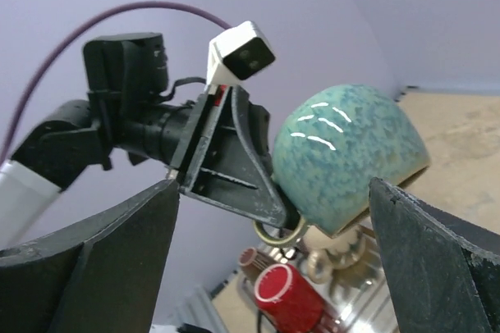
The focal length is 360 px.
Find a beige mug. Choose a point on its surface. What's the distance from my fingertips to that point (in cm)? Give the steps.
Where the fingertips would meet: at (269, 206), depth ≈ 14.8 cm
Beige mug: at (336, 253), depth ≈ 58.9 cm
Forward = object depth - fingertip depth = 58.9 - 14.8 = 44.1 cm
Right of the fingertips ≈ 10.4 cm
Down from the fingertips ≈ 15.5 cm
Distance = √(forward² + right² + down²) = √(44.1² + 10.4² + 15.5²) = 47.9 cm
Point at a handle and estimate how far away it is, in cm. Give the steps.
Location: (319, 266)
Edge pixels: (311, 252), (326, 282)
Apparent size = √((326 - 311)² + (282 - 252)²) = 34 px
True size ≈ 5.9 cm
Depth = focal length · true size / apparent size = 360 · 5.9 / 34 = 62.5 cm
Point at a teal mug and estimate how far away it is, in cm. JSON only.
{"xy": [348, 140], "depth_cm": 23.6}
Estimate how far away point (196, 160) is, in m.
0.28
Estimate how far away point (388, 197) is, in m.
0.12
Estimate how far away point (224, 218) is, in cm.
82.4
